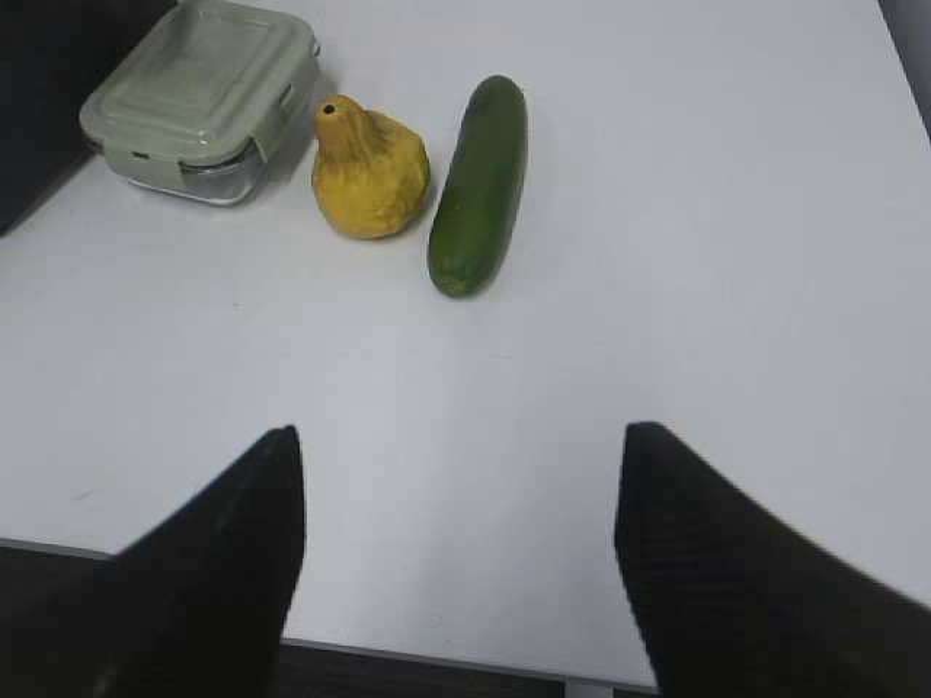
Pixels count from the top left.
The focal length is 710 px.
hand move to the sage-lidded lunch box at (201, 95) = 142 millimeters to the left, 22 millimeters up and 330 millimeters forward
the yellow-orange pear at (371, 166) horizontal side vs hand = Left
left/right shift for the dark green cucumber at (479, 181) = 15 millimeters to the right
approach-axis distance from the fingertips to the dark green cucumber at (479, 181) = 299 millimeters
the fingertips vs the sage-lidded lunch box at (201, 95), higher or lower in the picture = Lower
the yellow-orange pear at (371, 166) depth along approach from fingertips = 287 millimeters
